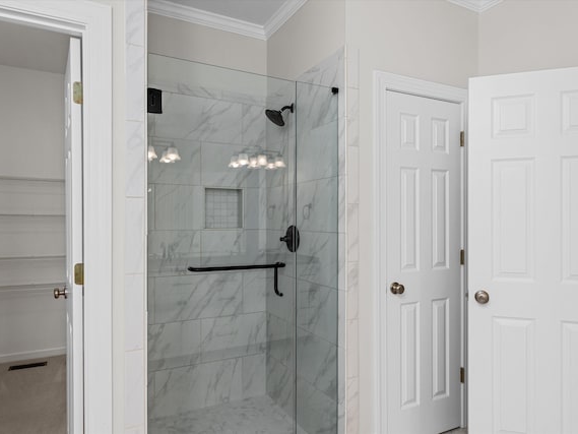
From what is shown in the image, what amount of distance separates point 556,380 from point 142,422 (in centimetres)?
198

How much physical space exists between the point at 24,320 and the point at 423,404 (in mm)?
3794

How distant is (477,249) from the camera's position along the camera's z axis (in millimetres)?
2148

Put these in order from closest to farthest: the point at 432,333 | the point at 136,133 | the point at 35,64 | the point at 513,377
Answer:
the point at 136,133 → the point at 513,377 → the point at 432,333 → the point at 35,64

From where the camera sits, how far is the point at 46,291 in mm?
4096

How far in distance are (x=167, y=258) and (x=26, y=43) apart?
9.03 ft

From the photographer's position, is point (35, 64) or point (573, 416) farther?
point (35, 64)

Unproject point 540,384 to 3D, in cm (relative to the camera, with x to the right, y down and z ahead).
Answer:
(127, 85, 204)

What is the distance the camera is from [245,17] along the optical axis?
9.73ft

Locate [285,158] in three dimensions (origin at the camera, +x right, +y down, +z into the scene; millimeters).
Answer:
(-17, -335, 2291)

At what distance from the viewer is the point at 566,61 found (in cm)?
234

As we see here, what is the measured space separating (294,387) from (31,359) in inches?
121

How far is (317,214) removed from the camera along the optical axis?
7.65 feet

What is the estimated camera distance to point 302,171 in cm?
232

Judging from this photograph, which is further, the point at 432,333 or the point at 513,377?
the point at 432,333

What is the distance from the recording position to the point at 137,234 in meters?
1.71

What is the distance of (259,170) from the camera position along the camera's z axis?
2220 millimetres

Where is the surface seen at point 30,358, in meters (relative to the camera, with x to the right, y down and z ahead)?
(-2.57, 1.41, 4.00)

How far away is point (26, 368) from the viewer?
374 centimetres

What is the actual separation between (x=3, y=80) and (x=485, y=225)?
4443mm

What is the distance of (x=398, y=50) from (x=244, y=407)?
226 centimetres

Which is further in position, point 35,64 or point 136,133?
point 35,64

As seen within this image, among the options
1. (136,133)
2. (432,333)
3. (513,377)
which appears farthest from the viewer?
(432,333)
